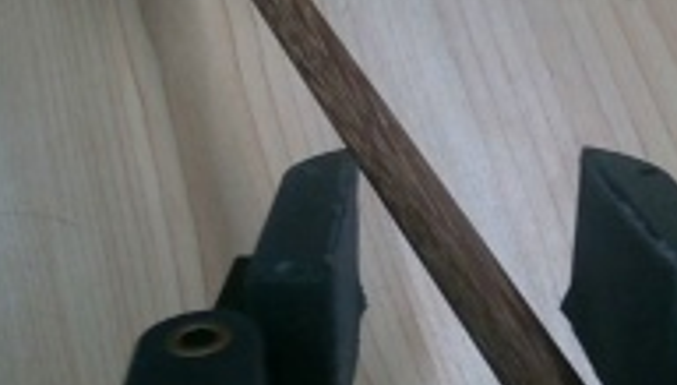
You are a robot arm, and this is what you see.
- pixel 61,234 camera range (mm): 165
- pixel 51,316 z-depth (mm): 160
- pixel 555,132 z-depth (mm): 175
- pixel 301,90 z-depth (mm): 176
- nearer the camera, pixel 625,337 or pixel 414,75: pixel 625,337
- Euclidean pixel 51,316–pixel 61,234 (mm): 17
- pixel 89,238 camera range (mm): 165
